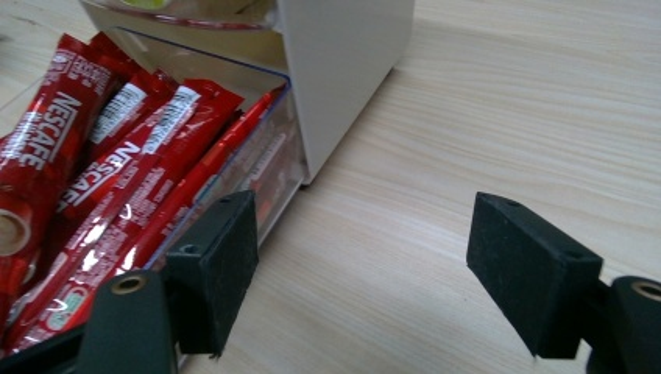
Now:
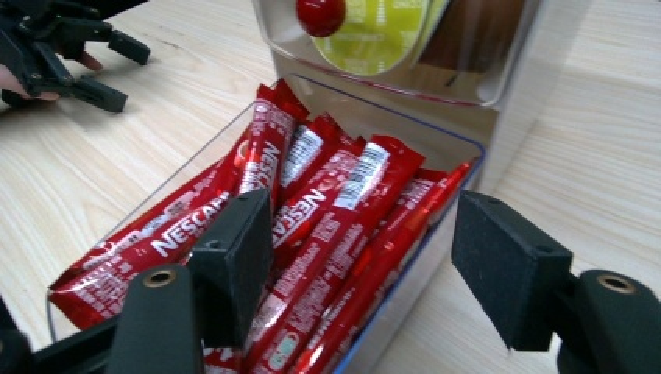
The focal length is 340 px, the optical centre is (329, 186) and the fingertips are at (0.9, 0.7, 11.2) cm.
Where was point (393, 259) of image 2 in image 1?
[184, 195]
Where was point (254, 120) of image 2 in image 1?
[49, 71]
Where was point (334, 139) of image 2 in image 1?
[163, 93]
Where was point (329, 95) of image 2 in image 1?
[165, 50]
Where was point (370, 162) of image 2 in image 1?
[177, 105]
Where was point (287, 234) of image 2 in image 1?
[91, 189]
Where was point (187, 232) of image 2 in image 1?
out of view
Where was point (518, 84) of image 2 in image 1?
[298, 7]
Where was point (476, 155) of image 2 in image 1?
[279, 85]
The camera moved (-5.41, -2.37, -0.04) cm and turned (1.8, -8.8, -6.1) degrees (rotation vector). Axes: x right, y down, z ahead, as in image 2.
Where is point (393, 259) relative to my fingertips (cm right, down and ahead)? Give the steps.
Match in image 1: (184, 195)
Lens distortion: small
Without the rotation = (184, 195) rotated by (-1.8, 8.8, 6.1) degrees = (242, 193)
Shift in x = 242 − 393 = -151 px
Pixels from centre = 242 − 329 = -87 px
Depth = (focal length × move right − pixels from centre × move ahead) / shift = (340 × (-5.41) − (-87) × (-0.04)) / (-151) = (-1839.4 − 3.48) / (-151) = -1842.88 / (-151) = 12.2 cm
Right of the camera = (x − centre x) × depth / focal length = (393 − 329) × 12.2 / 340 = 2.3 cm
Down from the camera = (y − centre y) × depth / focal length = (259 − 186) × 12.2 / 340 = 2.6 cm
From the fingertips = (right, down, depth) − fingertips = (2.3, 2.6, 12.2) − (0.9, 0.7, 11.2) = (1.4, 1.9, 1.0) cm
Between the fingers? no
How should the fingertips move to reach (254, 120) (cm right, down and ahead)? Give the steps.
Match in image 1: (49, 71)
Lens distortion: small
Without the rotation = (49, 71) rotated by (-1.8, 8.8, 6.1) degrees = (141, 70)
Shift in x = 141 − 254 = -113 px
Pixels from centre = 141 − 329 = -188 px
Depth = (focal length × move right − pixels from centre × move ahead) / shift = (340 × (-5.41) − (-188) × (-0.04)) / (-113) = (-1839.4 − 7.52) / (-113) = -1846.92 / (-113) = 16.3 cm
Right of the camera = (x − centre x) × depth / focal length = (254 − 329) × 16.3 / 340 = -3.6 cm
Down from the camera = (y − centre y) × depth / focal length = (120 − 186) × 16.3 / 340 = -3.2 cm
From the fingertips = (right, down, depth) − fingertips = (-3.6, -3.2, 16.3) − (0.9, 0.7, 11.2) = (-4.5, -3.9, 5.1) cm
Between the fingers? no
